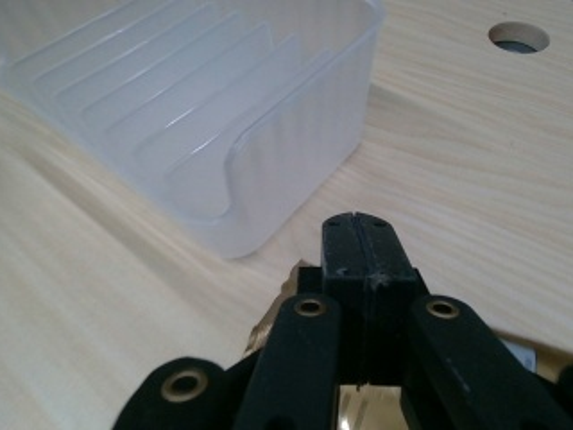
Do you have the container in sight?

Yep

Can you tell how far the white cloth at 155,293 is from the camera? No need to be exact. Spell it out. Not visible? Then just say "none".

none

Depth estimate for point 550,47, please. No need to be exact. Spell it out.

Three hundred millimetres

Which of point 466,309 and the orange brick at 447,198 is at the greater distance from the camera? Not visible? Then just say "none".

none

